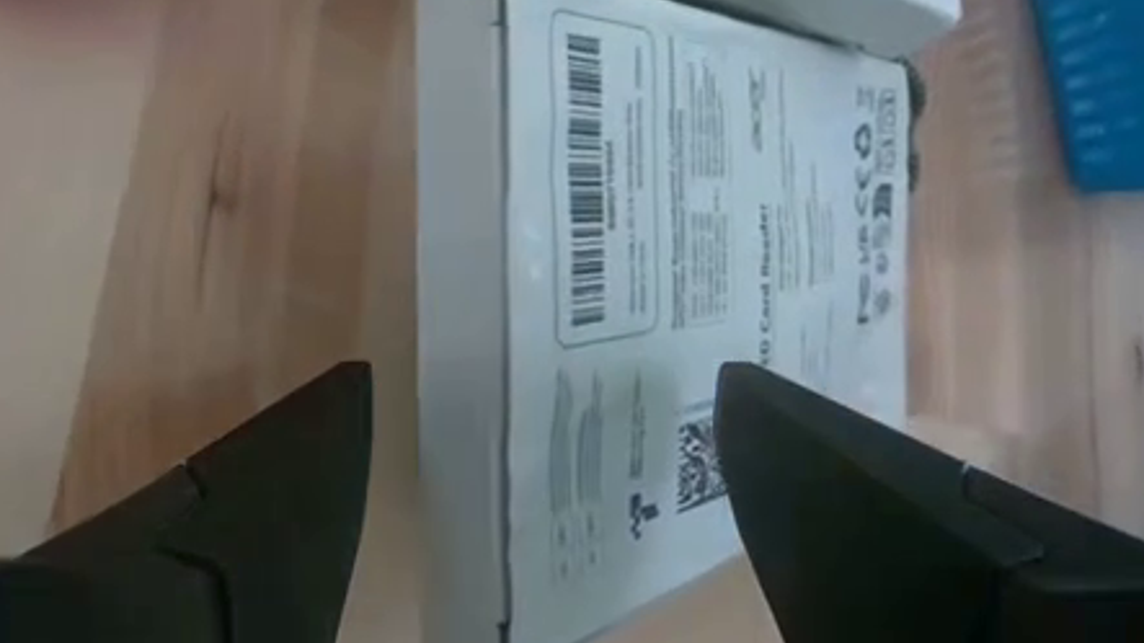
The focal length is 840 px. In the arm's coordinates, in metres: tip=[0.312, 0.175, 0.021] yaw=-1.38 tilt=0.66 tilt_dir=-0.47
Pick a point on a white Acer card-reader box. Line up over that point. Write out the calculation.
White Acer card-reader box: at (675, 295)
Going straight down, the gripper lands at: (547, 390)
Gap right in the image ≈ 0.018 m
Gap up in the image ≈ 0.013 m
Image right, in the arm's axes = (cos(yaw), sin(yaw)) = (cos(-1.38), sin(-1.38)) = (0.190, -0.982)
Image up, in the arm's axes = (-sin(yaw), cos(yaw)) = (0.982, 0.190)
Move = gap right × image right + gap up × image up = 0.018 × (0.190, -0.982) + 0.013 × (0.982, 0.190) = (0.016, -0.015) m
Goal = tip + move = (0.312, 0.175) + (0.016, -0.015) = (0.328, 0.160) m
Length of the move = √(0.016² + (-0.015)²) = 0.022 m
Lined up before moving (within 0.02 m)? 0.022 ≥ 0.02, so no
